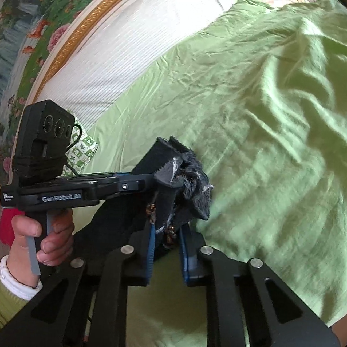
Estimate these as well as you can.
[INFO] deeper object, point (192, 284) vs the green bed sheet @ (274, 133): the green bed sheet @ (274, 133)
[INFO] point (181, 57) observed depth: 40cm
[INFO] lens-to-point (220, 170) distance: 13cm
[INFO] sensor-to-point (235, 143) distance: 12cm
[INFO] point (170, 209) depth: 10cm
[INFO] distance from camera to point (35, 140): 10cm
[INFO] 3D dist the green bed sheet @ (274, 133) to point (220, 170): 5cm
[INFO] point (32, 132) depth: 10cm
